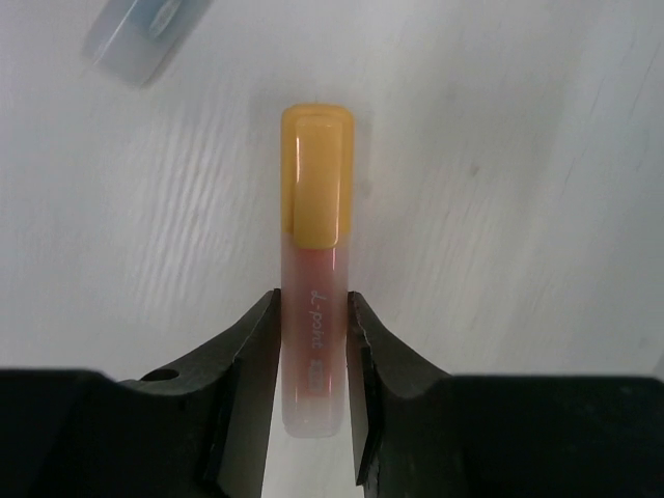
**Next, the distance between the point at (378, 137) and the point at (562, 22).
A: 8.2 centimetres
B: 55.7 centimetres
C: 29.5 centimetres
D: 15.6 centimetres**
A

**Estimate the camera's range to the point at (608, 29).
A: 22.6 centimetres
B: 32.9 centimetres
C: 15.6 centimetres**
C

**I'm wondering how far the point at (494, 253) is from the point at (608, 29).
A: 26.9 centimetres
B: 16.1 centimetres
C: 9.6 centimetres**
C

